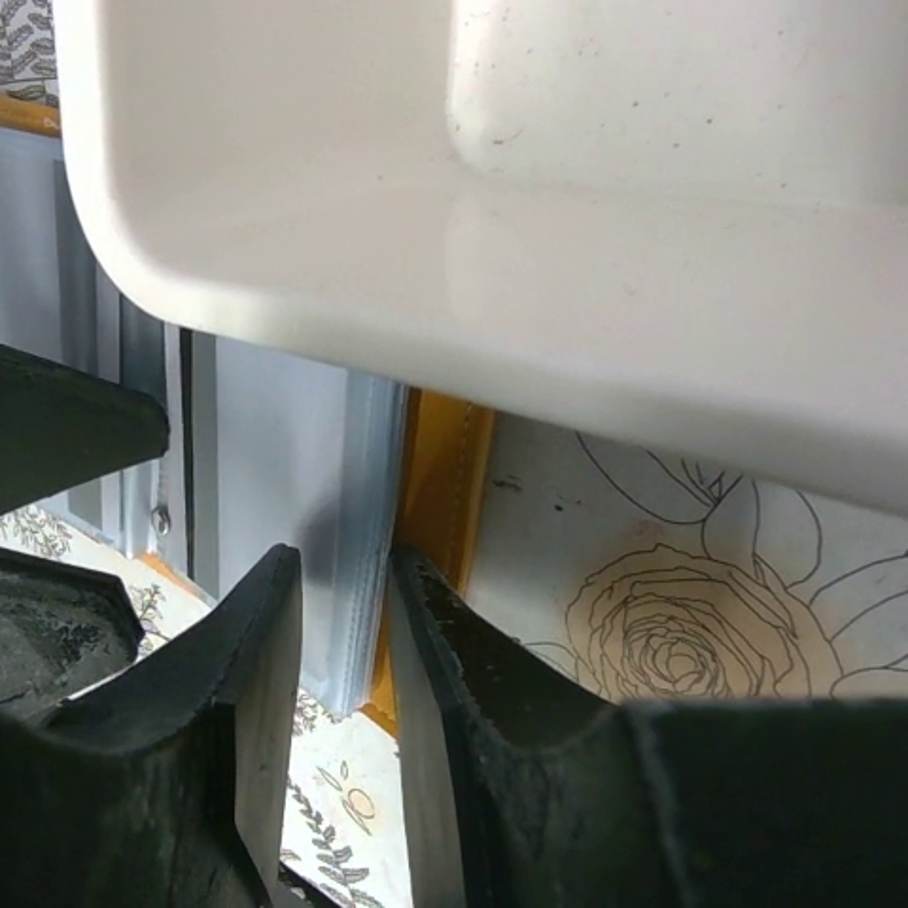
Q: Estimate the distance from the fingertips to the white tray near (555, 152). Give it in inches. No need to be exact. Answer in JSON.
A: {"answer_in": 3}
